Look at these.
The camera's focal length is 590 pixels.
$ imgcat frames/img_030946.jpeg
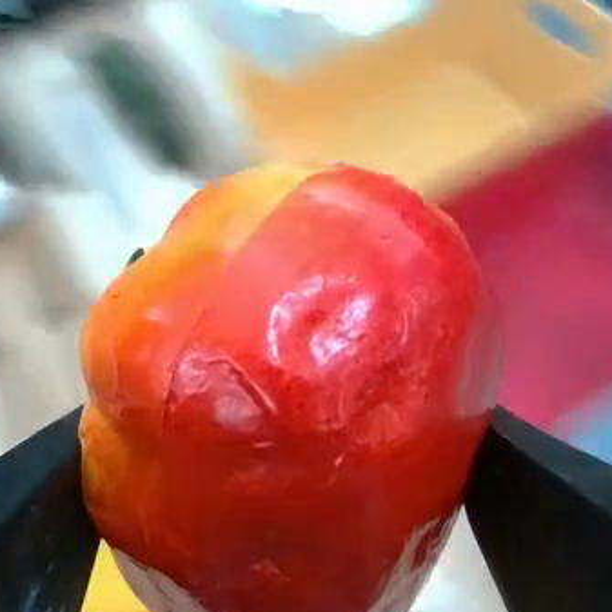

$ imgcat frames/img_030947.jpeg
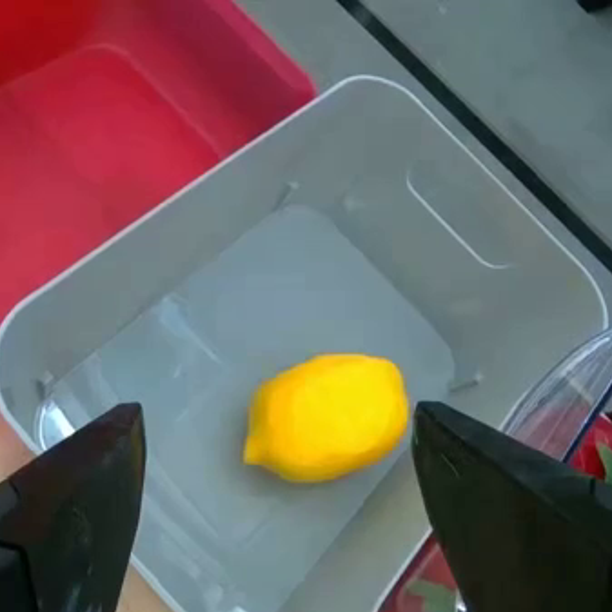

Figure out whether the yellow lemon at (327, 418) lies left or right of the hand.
right
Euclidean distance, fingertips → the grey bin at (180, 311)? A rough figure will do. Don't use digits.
six inches
